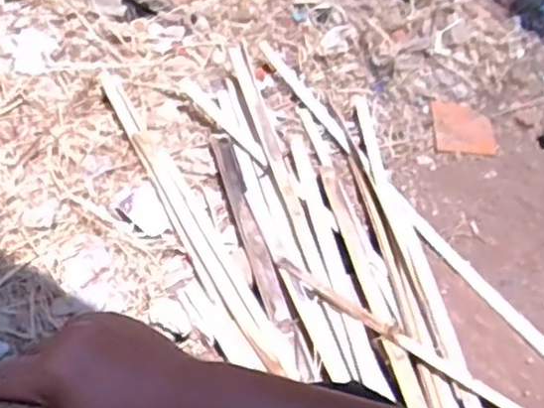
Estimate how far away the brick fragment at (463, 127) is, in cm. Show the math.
Opposite edges: (432, 129), (493, 129)
Actual size ≈ 12.8 cm
Apparent size = 493 - 432 = 61 px
Focal length ≈ 670 px
Depth = focal length × actual size / apparent size = 670 × 12.8 / 61 = 140.6 cm
